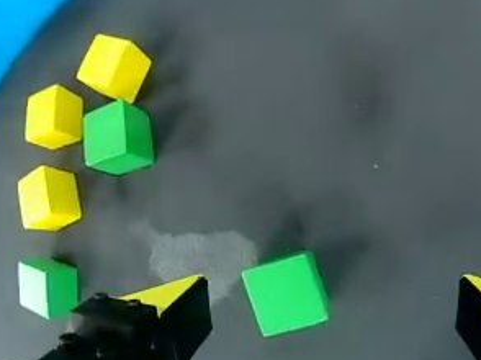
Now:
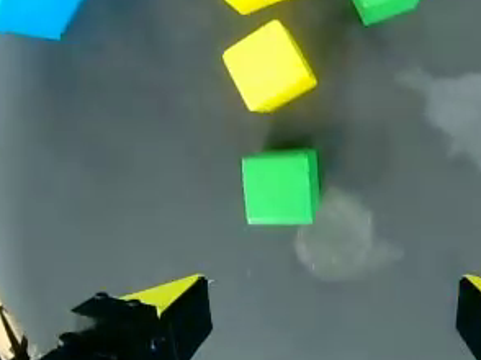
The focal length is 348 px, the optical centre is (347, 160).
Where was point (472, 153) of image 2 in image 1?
hidden
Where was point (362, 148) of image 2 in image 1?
[103, 278]
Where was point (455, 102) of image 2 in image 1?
[170, 257]
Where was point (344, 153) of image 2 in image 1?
[92, 278]
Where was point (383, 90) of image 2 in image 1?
[119, 234]
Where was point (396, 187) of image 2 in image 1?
hidden
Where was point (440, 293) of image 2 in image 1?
out of view
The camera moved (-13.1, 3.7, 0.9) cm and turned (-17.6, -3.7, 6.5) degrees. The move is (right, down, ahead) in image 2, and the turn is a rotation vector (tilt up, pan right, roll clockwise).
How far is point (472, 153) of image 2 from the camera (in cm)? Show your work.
In image 1: hidden, so can't triangulate
Estimated depth ≈ 16.6 cm
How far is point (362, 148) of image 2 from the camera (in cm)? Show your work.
In image 1: (103, 278)
Lens distortion: too large to triangulate
Estimated depth ≈ 16.9 cm
